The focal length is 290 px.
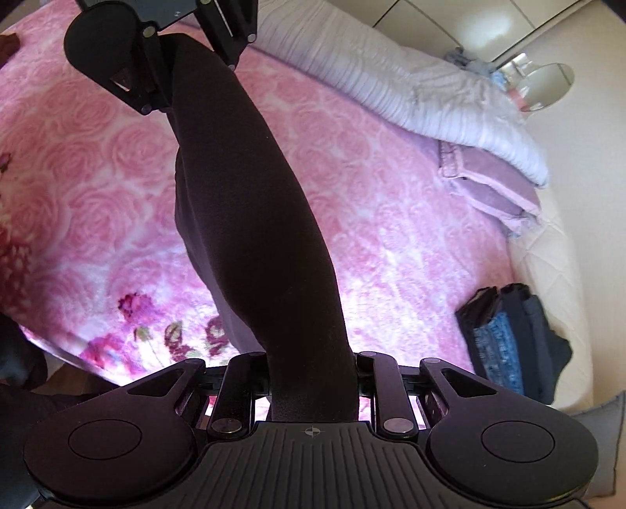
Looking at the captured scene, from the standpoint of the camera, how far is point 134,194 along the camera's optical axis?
14.86 inches

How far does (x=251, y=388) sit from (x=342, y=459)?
0.129 ft

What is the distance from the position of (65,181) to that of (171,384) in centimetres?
44.3

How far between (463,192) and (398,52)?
0.631 metres

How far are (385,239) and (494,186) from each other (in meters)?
0.557

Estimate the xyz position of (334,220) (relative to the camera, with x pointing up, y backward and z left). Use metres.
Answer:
(0.103, -0.562, -0.062)

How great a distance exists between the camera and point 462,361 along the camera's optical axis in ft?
2.045

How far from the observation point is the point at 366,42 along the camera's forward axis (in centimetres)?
76.4

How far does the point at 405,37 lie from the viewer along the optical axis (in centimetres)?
146.2

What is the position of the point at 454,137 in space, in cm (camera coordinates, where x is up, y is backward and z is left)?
(43.7, -76.9, -48.9)

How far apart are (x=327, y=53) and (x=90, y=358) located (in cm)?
87.5

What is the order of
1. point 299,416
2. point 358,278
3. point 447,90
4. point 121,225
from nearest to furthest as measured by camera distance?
point 299,416
point 121,225
point 358,278
point 447,90

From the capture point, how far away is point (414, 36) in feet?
4.682

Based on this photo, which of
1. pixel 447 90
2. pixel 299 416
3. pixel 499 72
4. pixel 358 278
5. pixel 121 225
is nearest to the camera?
pixel 299 416

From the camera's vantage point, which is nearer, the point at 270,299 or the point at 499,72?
the point at 270,299

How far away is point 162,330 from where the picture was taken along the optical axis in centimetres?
34.4

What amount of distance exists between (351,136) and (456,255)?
44.4 cm

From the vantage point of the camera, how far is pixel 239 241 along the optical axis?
0.096 m

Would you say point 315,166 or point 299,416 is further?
point 315,166

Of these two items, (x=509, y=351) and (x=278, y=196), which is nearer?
(x=278, y=196)

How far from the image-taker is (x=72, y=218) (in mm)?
317

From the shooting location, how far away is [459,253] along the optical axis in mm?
773

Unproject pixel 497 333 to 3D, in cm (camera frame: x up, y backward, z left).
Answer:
(-14.8, -59.0, -48.1)
